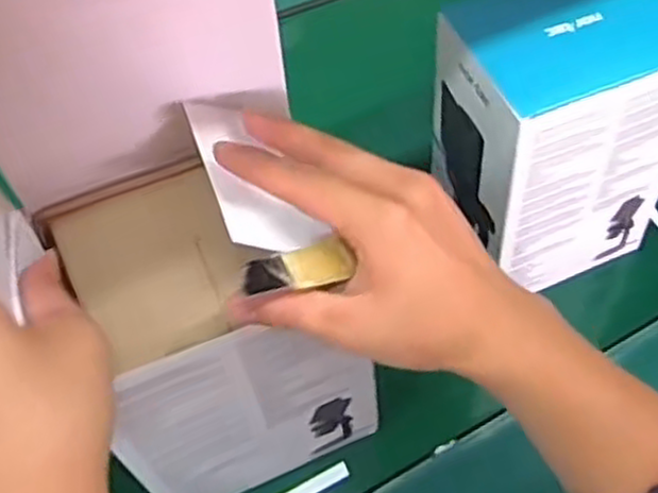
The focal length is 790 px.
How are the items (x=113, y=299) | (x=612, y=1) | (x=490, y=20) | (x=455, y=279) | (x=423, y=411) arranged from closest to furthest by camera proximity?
(x=455, y=279) < (x=113, y=299) < (x=612, y=1) < (x=423, y=411) < (x=490, y=20)

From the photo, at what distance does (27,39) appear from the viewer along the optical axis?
36.8 centimetres

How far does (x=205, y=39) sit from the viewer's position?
0.41m

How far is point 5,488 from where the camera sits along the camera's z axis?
313 millimetres

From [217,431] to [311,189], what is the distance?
0.20 metres

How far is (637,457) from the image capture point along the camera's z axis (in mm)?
382

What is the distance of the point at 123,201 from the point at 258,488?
246mm

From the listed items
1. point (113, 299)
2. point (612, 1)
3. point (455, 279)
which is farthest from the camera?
point (612, 1)

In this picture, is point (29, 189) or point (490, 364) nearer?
point (490, 364)

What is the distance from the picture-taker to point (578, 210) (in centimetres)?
56.6

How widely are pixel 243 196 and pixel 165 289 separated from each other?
0.07 metres

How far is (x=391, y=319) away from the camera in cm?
36.7

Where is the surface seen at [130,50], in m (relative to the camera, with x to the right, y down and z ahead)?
(-0.095, -0.097, 0.398)

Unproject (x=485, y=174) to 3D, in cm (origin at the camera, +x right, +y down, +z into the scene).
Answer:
(11.1, -5.1, 54.2)

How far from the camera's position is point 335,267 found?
14.81 inches

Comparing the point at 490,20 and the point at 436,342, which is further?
the point at 490,20

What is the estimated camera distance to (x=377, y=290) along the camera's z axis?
0.36 meters

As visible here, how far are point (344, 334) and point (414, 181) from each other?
3.12 inches

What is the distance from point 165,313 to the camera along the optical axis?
1.371ft

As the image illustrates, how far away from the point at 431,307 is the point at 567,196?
0.733ft

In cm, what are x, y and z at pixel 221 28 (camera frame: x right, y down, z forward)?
(-5.2, -11.0, 40.1)

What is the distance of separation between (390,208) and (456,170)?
259mm

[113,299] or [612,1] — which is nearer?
[113,299]
